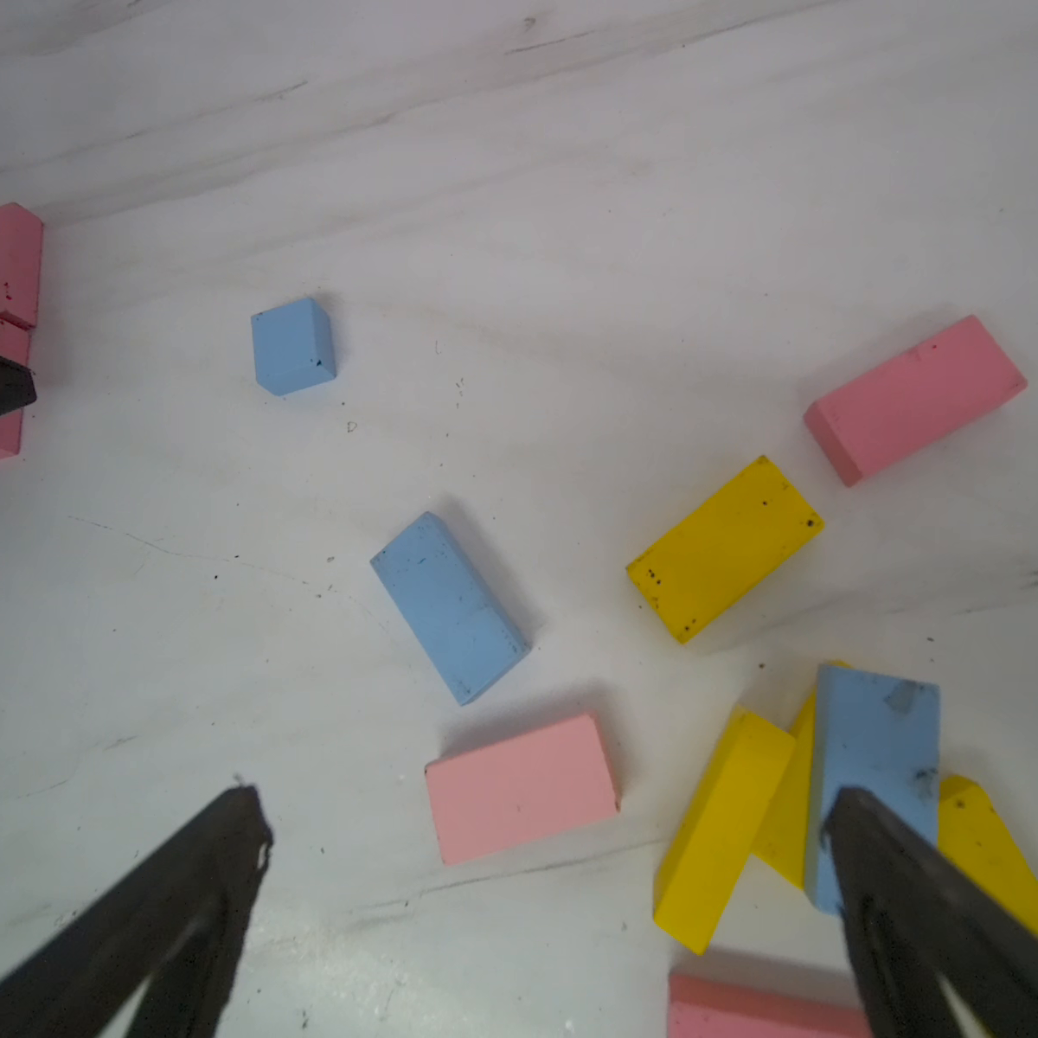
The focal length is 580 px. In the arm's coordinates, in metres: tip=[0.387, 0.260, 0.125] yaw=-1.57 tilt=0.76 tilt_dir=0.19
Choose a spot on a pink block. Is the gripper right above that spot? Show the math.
Pink block: at (953, 376)
Where the gripper would land: (593, 757)
Offset right in the image: about 0.123 m
Offset up in the image: about 0.115 m
Image right, in the arm's axes = (cos(yaw), sin(yaw)) = (cos(-1.57), sin(-1.57)) = (0.001, -1.000)
Image up, in the arm's axes = (-sin(yaw), cos(yaw)) = (1.000, 0.001)
Move = offset right * image right + offset up * image up = 0.123 * (0.001, -1.000) + 0.115 * (1.000, 0.001) = (0.115, -0.123) m
Target = tip + move = (0.387, 0.260) + (0.115, -0.123) = (0.502, 0.137) m
Distance to move = sqrt(0.115^2 + (-0.123)^2) = 0.168 m
Lined up (within 0.02 m)? 0.168 >= 0.02, so no
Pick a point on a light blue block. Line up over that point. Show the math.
Light blue block: at (291, 329)
Where the gripper would land: (593, 757)
Offset right in the image: about -0.125 m
Offset up in the image: about 0.153 m
Image right, in the arm's axes = (cos(yaw), sin(yaw)) = (cos(-1.57), sin(-1.57)) = (0.001, -1.000)
Image up, in the arm's axes = (-sin(yaw), cos(yaw)) = (1.000, 0.001)
Move = offset right * image right + offset up * image up = -0.125 * (0.001, -1.000) + 0.153 * (1.000, 0.001) = (0.153, 0.125) m
Target = tip + move = (0.387, 0.260) + (0.153, 0.125) = (0.540, 0.385) m
Distance to move = sqrt(0.153^2 + 0.125^2) = 0.198 m
Lined up to begin with (within 0.02 m)? 0.198 >= 0.02, so no
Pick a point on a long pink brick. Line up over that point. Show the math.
Long pink brick: at (2, 232)
Where the gripper would land: (593, 757)
Offset right in the image: about -0.288 m
Offset up in the image: about 0.216 m
Image right, in the arm's axes = (cos(yaw), sin(yaw)) = (cos(-1.57), sin(-1.57)) = (0.001, -1.000)
Image up, in the arm's axes = (-sin(yaw), cos(yaw)) = (1.000, 0.001)
Move = offset right * image right + offset up * image up = -0.288 * (0.001, -1.000) + 0.216 * (1.000, 0.001) = (0.216, 0.288) m
Target = tip + move = (0.387, 0.260) + (0.216, 0.288) = (0.603, 0.548) m
Distance to move = sqrt(0.216^2 + 0.288^2) = 0.360 m
Lined up to begin with (within 0.02 m)? 0.360 >= 0.02, so no
